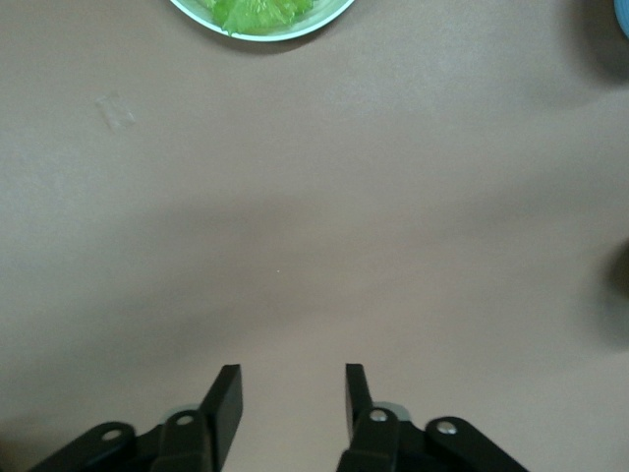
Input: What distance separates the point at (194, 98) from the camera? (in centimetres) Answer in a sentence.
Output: The z-distance from the camera to the point at (194, 98) is 33.0 centimetres.
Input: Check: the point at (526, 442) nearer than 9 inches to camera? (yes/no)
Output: No.
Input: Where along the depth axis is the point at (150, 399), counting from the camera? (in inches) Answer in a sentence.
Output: Along the camera's viewing axis, the point at (150, 399) is 15.9 inches out.
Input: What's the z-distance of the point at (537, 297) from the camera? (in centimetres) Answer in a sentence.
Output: Measured from the camera, the point at (537, 297) is 39.6 centimetres away.
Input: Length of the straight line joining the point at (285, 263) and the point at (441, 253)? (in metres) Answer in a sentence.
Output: Measured in 3D, the distance from the point at (285, 263) to the point at (441, 253) is 0.155 metres.
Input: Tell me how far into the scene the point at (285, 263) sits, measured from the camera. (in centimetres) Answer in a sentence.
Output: The distance from the camera to the point at (285, 263) is 37.2 centimetres.
